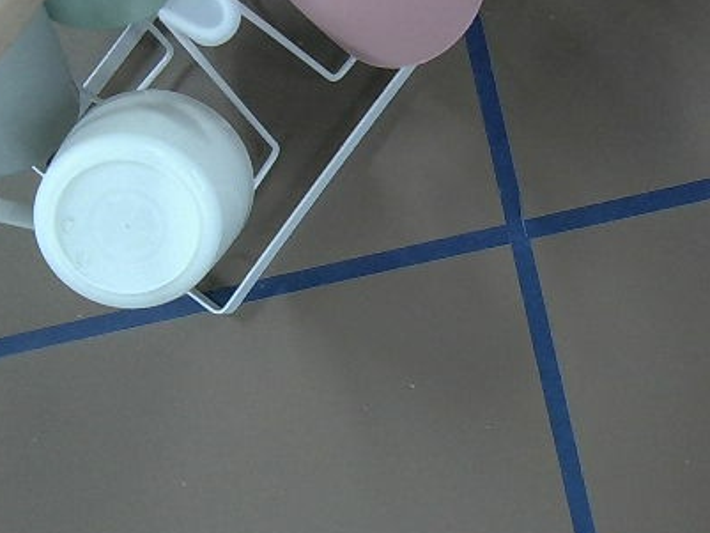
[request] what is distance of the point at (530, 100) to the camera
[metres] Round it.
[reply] 0.40
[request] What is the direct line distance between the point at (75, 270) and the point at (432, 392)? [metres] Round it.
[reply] 0.19
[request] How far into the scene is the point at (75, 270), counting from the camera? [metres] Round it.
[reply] 0.27
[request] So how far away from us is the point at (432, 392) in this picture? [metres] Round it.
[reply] 0.40
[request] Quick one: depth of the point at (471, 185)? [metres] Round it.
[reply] 0.40
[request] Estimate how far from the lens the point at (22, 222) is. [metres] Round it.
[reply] 0.33
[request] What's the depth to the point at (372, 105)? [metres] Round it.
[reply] 0.40
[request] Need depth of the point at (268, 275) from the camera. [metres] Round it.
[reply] 0.42
